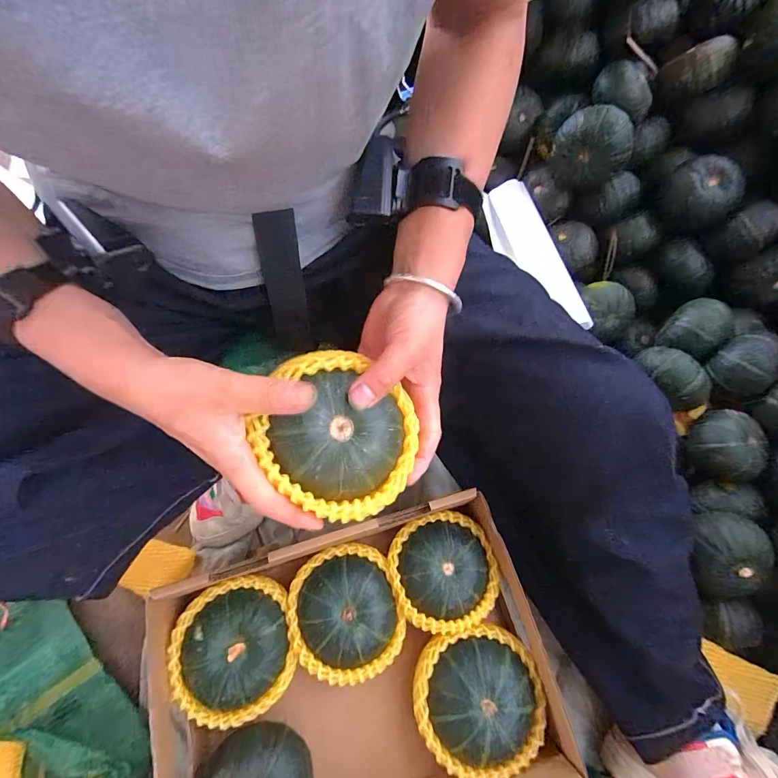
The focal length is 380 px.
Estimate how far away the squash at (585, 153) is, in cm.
56.5
